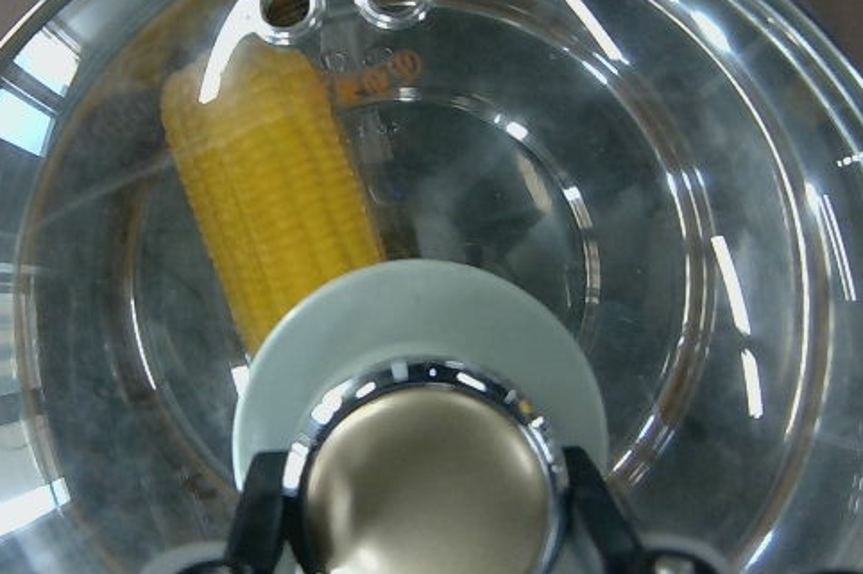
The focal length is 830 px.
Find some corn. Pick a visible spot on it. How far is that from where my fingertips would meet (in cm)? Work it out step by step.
Where the fingertips would meet: pixel (418, 494), depth ~ 16.0 cm
Corn: pixel (269, 192), depth ~ 22.4 cm
Forward = object depth - fingertip depth = 22.4 - 16.0 = 6.4 cm
Right of the fingertips ~ -3.6 cm
Down from the fingertips ~ -5.8 cm
Straight-line distance = sqrt(forward**2 + right**2 + down**2) = sqrt(6.4**2 + (-3.6)**2 + (-5.8)**2) = 9.4 cm
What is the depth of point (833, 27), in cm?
31.8
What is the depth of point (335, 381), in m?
0.145
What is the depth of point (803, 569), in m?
0.196
